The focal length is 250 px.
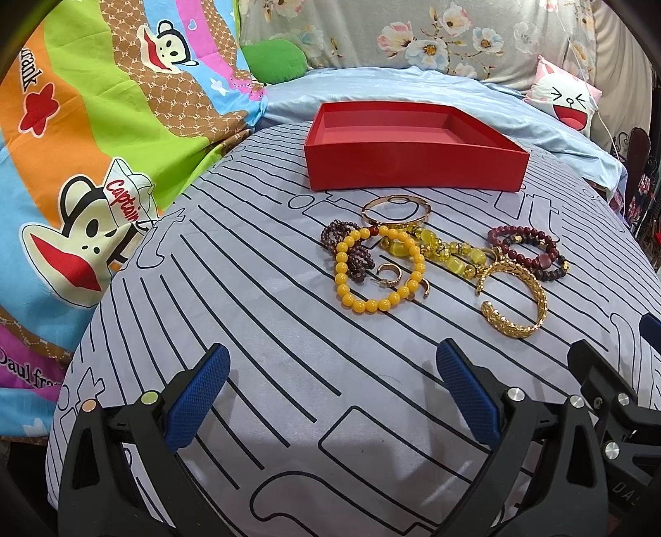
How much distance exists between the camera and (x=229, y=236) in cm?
21.0

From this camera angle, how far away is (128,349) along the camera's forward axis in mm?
135

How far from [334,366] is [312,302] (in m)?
0.045

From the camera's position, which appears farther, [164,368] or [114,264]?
[114,264]

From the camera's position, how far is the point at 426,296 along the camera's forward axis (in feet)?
0.499

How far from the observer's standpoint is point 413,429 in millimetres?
99

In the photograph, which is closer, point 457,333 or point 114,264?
point 457,333

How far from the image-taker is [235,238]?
0.206m

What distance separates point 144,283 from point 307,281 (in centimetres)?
14.7

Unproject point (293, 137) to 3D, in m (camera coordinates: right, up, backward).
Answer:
(-0.062, 0.221, -0.386)

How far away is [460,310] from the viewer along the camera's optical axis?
0.466 feet

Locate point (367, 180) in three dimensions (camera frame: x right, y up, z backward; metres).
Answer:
(0.036, 0.085, -0.234)

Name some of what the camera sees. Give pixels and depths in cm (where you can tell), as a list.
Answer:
- empty red box (413, 145): 20.2 cm
- striped bedsheet (289, 331): 14.5 cm
- yellow bead bracelet (378, 269)

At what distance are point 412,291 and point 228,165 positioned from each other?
0.315 meters

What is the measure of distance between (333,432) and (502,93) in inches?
53.90

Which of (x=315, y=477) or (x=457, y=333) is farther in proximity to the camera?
(x=457, y=333)

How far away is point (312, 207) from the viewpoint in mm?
226

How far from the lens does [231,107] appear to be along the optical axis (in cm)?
46.2
